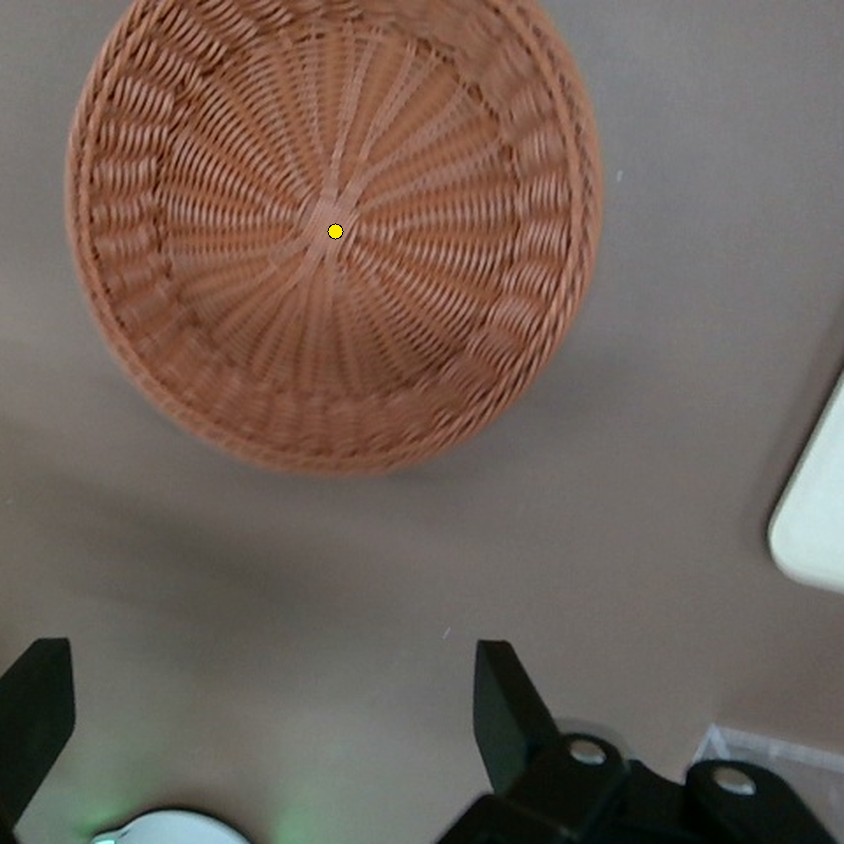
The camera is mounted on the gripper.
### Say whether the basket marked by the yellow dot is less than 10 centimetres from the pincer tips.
no

